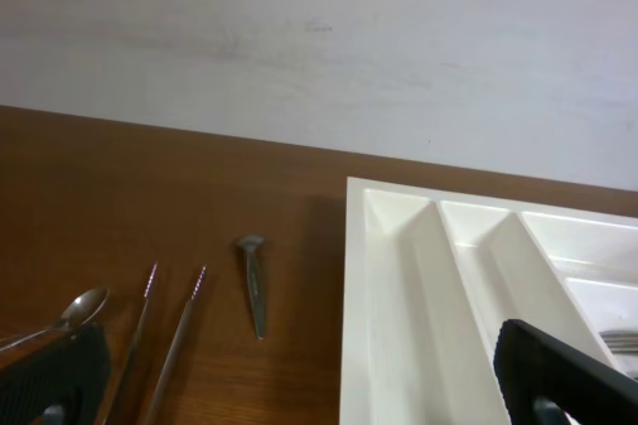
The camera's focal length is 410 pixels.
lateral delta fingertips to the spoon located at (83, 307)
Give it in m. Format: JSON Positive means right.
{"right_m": -0.166}
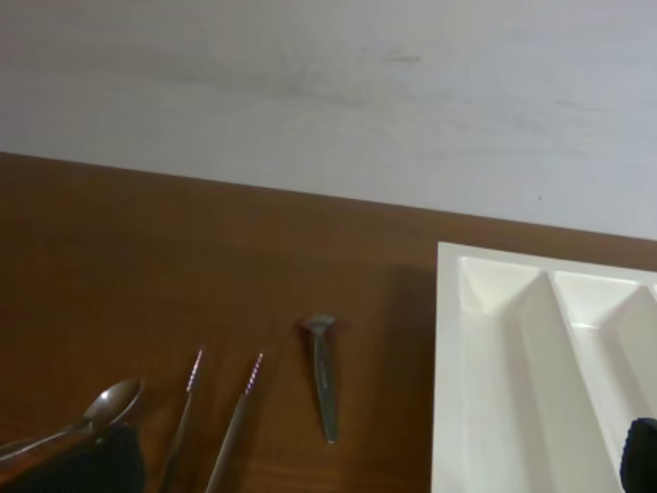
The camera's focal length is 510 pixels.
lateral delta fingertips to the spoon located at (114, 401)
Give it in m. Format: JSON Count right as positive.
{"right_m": -0.165}
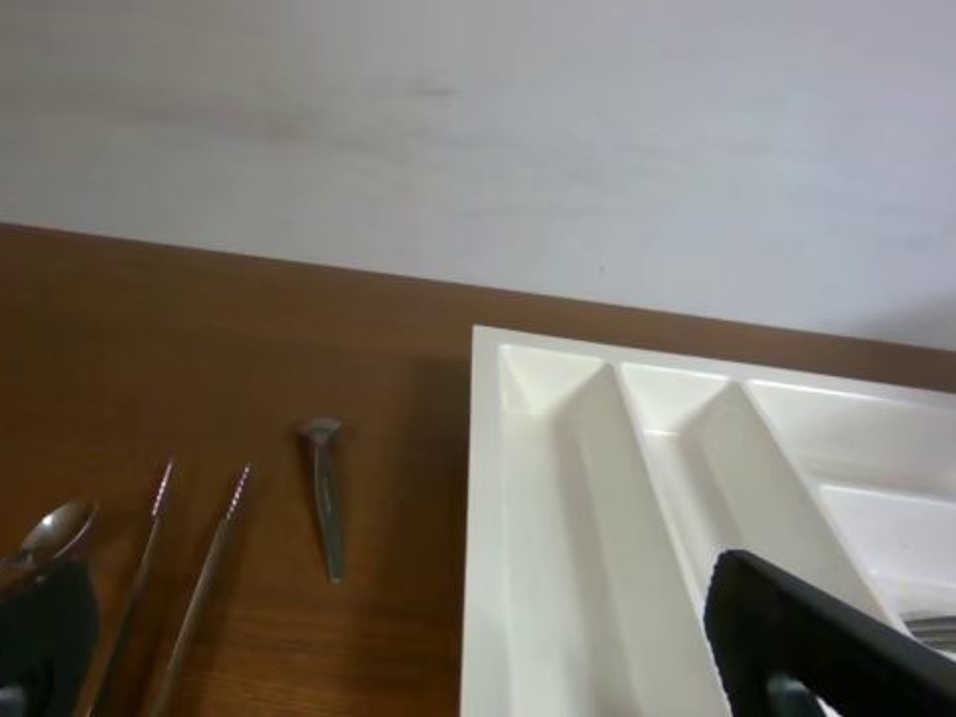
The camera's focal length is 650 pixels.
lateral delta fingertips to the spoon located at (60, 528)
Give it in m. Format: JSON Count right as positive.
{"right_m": -0.165}
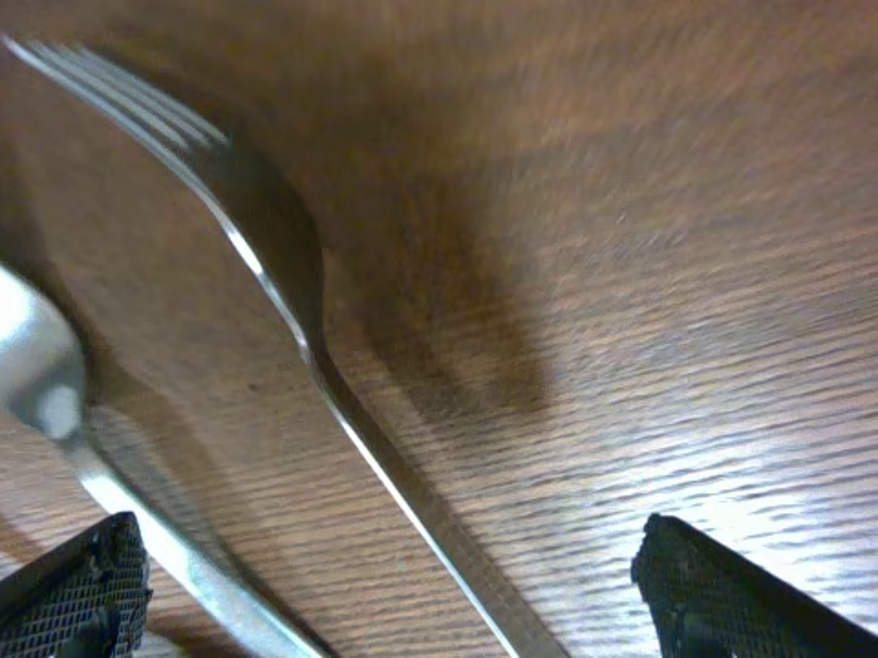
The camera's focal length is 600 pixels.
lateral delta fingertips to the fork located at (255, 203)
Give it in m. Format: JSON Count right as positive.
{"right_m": -0.027}
